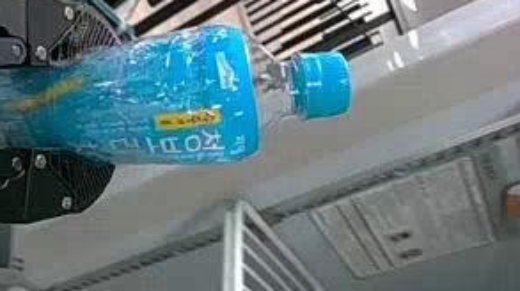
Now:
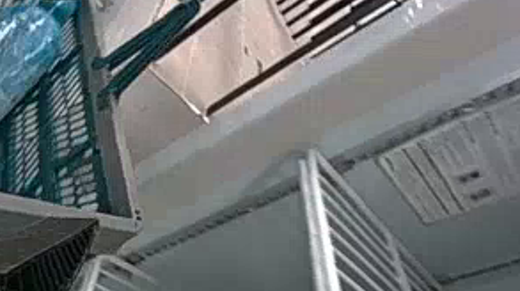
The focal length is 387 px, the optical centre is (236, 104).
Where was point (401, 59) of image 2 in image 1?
[335, 119]
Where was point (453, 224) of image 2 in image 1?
[384, 280]
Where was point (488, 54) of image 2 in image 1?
[420, 122]
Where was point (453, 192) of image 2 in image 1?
[384, 250]
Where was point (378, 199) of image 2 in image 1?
[309, 252]
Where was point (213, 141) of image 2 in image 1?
[136, 185]
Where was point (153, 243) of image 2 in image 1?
[74, 279]
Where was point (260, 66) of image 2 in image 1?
hidden
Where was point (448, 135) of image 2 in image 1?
[380, 196]
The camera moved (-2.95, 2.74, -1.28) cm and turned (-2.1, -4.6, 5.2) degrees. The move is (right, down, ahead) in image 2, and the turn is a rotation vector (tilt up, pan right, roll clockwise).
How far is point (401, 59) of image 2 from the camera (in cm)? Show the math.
Match in image 1: (335, 119)
Lens distortion: small
Without the rotation = (335, 119) rotated by (2.1, 4.6, -5.2) degrees = (369, 94)
Disparity in y = 94 - 59 = 35 px
Pixels from centre = 94 - 104 = -10 px
Depth = (focal length * move down - pixels from centre * move ahead) / disparity = (387 * 2.74 - (-10) * (-1.28)) / 35 = (1060.38 - 12.8) / 35 = 1047.58 / 35 = 29.9 cm
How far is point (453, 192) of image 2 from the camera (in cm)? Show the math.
Match in image 1: (384, 250)
Lens distortion: small
Without the rotation = (384, 250) rotated by (2.1, 4.6, -5.2) degrees = (431, 223)
Disparity in y = 223 - 192 = 31 px
Pixels from centre = 223 - 104 = 119 px
Depth = (focal length * move down - pixels from centre * move ahead) / disparity = (387 * 2.74 - 119 * (-1.28)) / 31 = (1060.38 - (-152.32)) / 31 = 1212.7 / 31 = 39.1 cm
